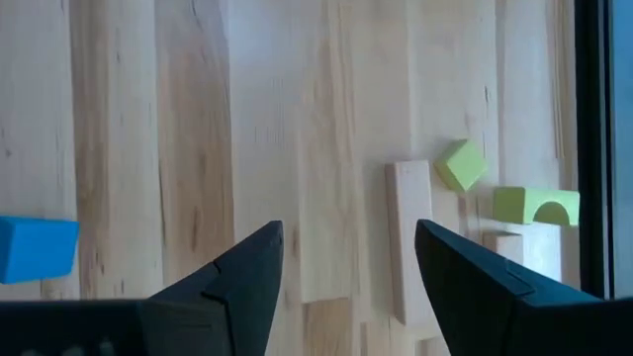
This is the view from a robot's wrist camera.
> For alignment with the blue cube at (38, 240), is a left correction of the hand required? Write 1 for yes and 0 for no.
1
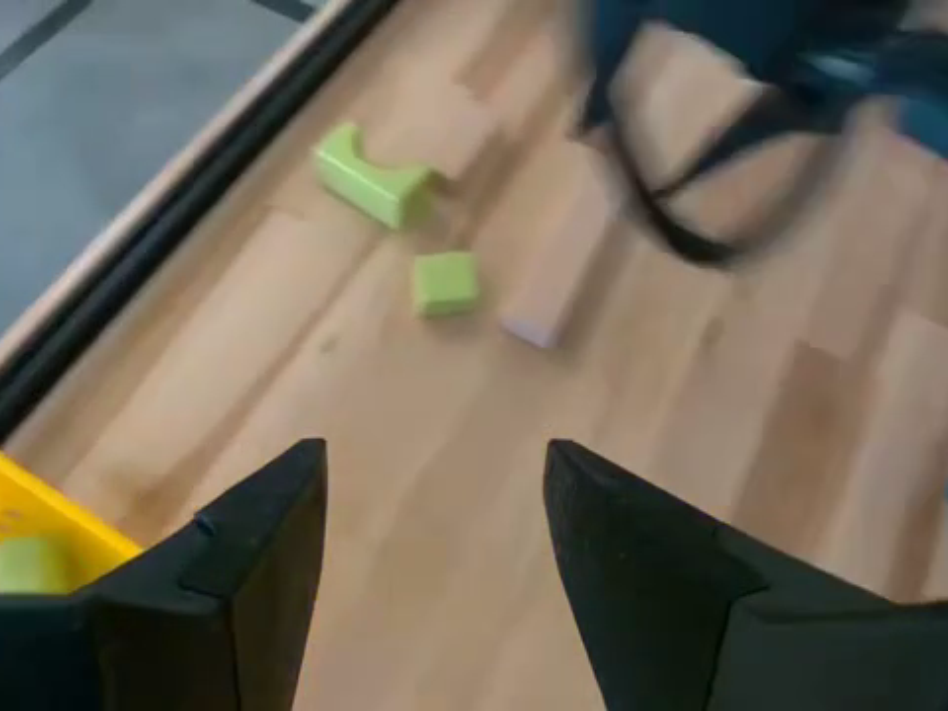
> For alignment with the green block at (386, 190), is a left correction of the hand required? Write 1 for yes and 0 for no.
1
